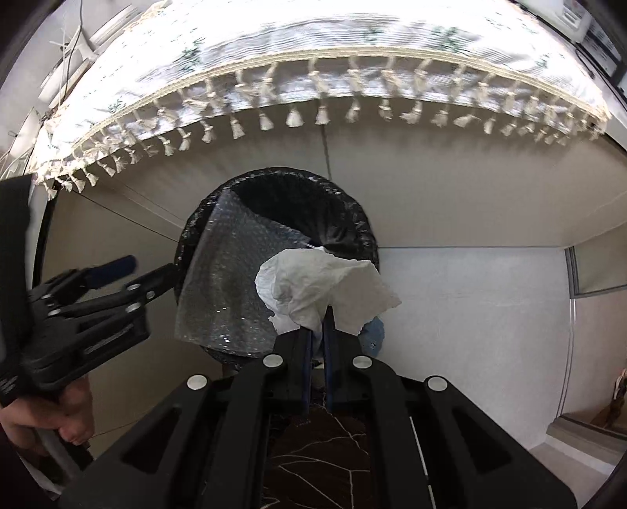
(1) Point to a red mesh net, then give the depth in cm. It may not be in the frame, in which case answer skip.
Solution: skip
(2) Locate the bin with one point. It may not be in the frame, in which case answer skip.
Solution: 337,208
(3) Where in the image can you see the crumpled white tissue? It may not be in the frame, in which case answer skip.
Solution: 321,282
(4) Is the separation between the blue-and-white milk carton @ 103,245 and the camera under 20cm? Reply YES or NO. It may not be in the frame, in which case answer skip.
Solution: skip
(5) How far away does the surface at 519,241 sit from the point where this was shot?
Solution: Somewhere near 69.9cm.
(6) Find the tasselled fringe and give the pixel. It may not be in the frame, in which case answer skip.
Solution: 314,78
